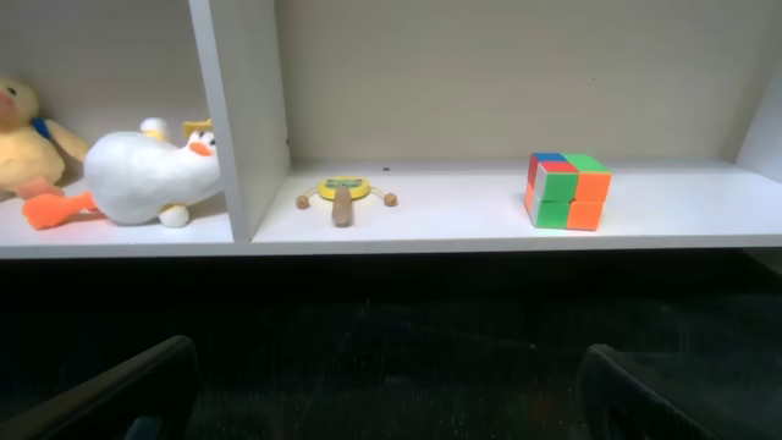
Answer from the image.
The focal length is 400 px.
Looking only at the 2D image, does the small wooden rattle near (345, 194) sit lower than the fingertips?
No
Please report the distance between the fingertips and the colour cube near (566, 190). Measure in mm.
270 millimeters
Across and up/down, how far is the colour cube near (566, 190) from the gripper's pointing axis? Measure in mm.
Right by 138 millimeters, down by 55 millimeters
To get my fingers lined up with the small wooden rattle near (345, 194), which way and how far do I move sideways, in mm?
Left by 46 millimeters
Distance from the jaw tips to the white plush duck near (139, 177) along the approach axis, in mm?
221 millimeters
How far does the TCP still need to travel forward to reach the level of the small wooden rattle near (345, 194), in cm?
27.0 centimeters
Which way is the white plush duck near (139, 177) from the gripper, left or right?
Left
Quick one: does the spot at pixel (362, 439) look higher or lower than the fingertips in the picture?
Lower
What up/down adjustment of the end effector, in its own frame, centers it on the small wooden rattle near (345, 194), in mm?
Down by 80 millimeters
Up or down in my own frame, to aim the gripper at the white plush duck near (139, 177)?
Down
